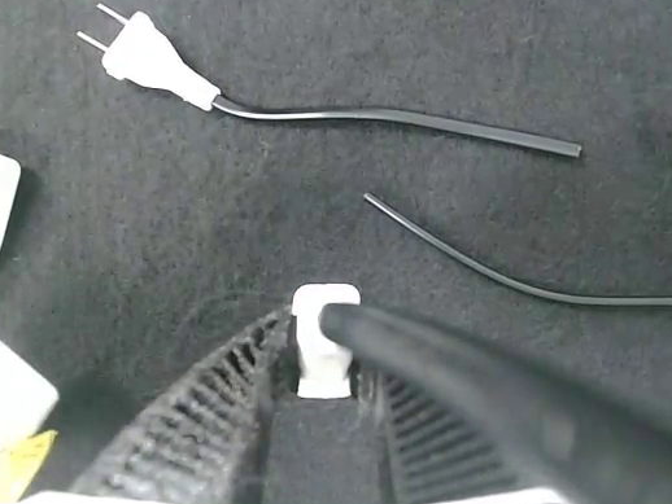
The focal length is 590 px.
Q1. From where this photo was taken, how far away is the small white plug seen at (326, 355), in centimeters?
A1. 12.0

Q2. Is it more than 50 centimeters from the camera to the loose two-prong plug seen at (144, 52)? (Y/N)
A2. N

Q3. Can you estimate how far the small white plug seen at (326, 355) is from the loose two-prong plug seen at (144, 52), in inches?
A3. 5.7

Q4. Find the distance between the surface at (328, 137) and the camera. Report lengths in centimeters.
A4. 20.3

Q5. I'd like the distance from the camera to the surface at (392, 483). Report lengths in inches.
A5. 3.3

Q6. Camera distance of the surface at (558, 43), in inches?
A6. 7.5

